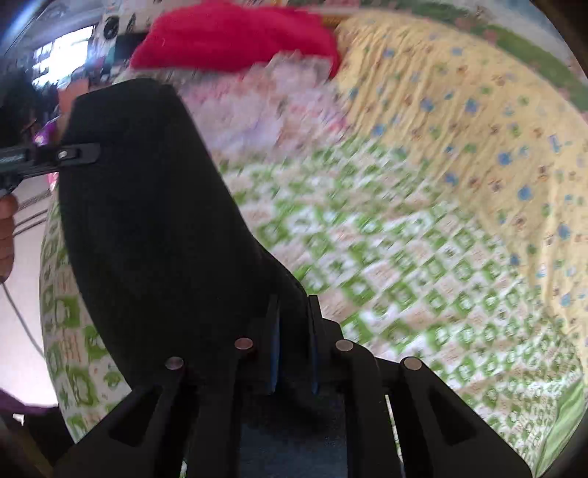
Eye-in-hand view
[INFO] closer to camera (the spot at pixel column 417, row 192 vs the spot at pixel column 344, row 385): The spot at pixel column 344, row 385.
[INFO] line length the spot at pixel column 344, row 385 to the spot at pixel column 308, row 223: 23.3 centimetres.
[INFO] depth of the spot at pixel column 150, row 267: 10.9 centimetres.
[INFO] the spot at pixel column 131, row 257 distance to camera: 10.6 centimetres.
